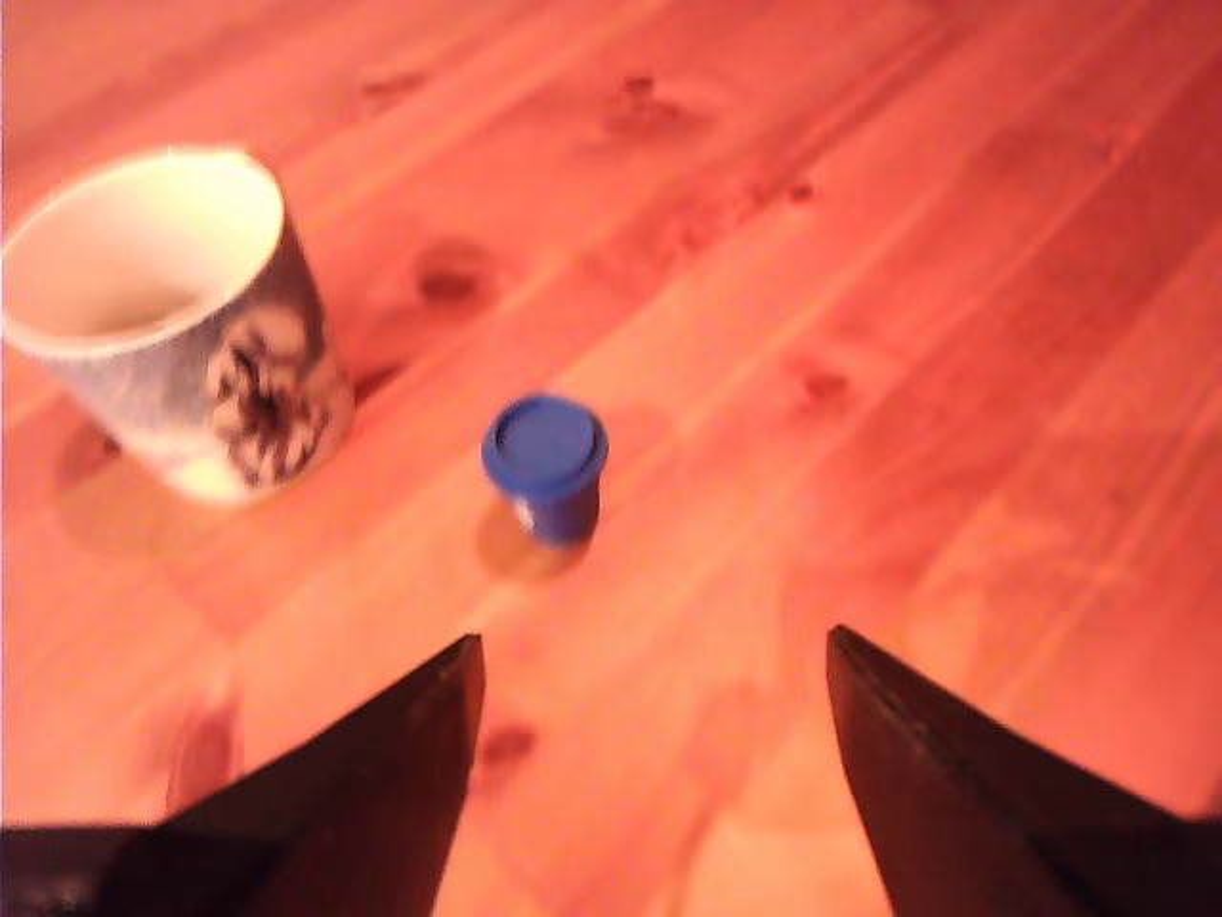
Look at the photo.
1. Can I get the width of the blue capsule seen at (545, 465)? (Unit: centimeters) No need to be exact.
3
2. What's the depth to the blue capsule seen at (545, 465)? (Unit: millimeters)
238
